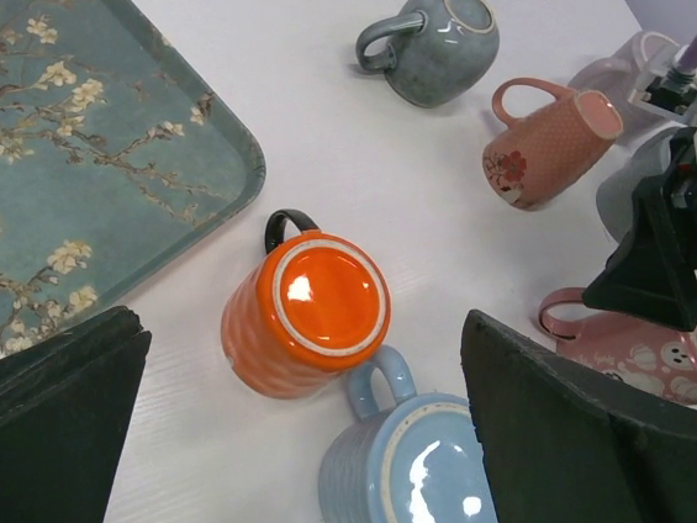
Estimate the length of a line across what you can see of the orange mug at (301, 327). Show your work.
Physical span ~ 11.1 cm
Endpoints: (268, 395), (345, 240)
Span in the image = sqrt((345 - 268)**2 + (395 - 240)**2) = 173 px
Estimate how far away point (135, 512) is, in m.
0.300
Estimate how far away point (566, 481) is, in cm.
8.4
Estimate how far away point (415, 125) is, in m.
0.502
